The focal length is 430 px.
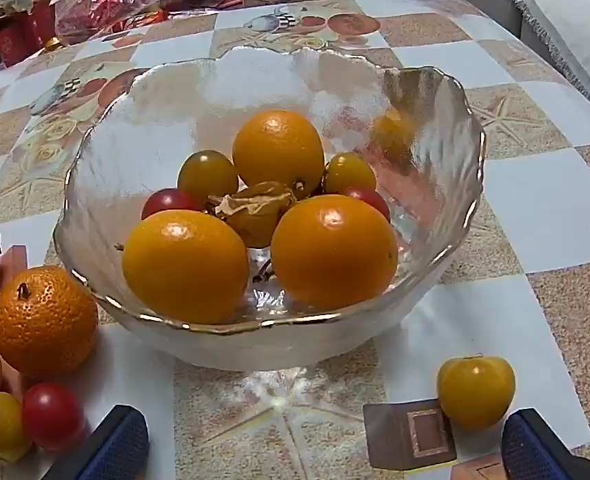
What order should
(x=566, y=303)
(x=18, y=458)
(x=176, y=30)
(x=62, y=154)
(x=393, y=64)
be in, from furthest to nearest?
(x=176, y=30)
(x=393, y=64)
(x=62, y=154)
(x=566, y=303)
(x=18, y=458)

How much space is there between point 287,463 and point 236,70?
0.14 meters

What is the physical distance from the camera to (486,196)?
16.5 cm

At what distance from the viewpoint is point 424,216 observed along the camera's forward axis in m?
0.14

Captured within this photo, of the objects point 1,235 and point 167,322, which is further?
point 1,235

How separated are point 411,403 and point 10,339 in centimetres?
12.0

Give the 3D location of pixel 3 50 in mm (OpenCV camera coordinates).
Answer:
(-1599, -1087, 1765)

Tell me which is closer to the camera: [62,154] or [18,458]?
[18,458]

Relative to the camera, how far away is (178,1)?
2.213 ft

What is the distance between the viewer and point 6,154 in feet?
0.72

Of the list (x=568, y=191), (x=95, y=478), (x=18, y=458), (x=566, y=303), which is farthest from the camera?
(x=568, y=191)

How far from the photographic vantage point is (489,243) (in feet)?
0.49

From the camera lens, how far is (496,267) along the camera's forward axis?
0.462 ft

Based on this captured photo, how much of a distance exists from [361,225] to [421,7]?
0.31m

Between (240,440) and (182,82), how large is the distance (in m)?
0.13

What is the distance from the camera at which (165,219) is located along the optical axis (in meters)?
0.12

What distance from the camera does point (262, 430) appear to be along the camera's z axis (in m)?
0.11

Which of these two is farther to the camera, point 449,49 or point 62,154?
point 449,49

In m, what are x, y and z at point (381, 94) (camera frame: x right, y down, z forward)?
(0.033, -0.057, 0.157)

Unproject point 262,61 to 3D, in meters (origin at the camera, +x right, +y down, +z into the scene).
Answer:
(-0.013, -0.070, 0.157)

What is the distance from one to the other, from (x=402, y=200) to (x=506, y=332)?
0.204 feet

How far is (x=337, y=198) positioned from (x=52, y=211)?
140 millimetres

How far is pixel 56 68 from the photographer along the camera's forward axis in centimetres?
30.5
